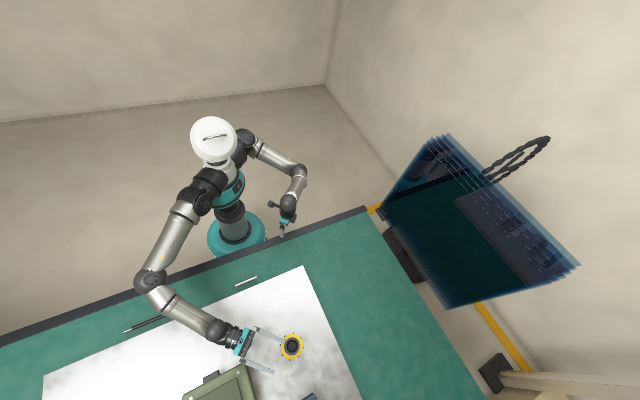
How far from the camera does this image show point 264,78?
2.839 m

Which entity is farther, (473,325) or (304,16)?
(304,16)

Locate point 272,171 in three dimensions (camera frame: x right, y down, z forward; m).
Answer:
(-0.464, -0.278, 2.299)

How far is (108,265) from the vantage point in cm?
161.8

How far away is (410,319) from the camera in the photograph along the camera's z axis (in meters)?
1.033

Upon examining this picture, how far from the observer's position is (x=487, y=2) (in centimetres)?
139.3

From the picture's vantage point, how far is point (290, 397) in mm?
814

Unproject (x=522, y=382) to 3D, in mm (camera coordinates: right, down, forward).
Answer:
(1253, 1129, 1458)

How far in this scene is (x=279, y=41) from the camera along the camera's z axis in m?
2.576

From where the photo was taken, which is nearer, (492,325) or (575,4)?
(575,4)

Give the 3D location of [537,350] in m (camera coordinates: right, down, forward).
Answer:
(1.586, 1.098, 1.719)

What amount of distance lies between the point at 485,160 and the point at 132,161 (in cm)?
286.9

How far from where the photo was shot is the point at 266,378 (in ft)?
2.728

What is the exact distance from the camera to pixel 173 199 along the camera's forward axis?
6.445ft

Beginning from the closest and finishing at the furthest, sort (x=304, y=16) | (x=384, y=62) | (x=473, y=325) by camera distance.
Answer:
(x=473, y=325), (x=384, y=62), (x=304, y=16)

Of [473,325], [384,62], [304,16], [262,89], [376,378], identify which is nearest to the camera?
[376,378]

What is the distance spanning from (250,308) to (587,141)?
1.806 meters

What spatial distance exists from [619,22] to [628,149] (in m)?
0.550

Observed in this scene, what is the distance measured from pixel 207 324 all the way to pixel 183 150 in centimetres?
195.5

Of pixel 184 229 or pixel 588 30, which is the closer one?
pixel 184 229

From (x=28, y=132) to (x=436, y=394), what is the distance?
350.7 cm

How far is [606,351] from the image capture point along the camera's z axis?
1.367 meters

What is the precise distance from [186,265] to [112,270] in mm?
460
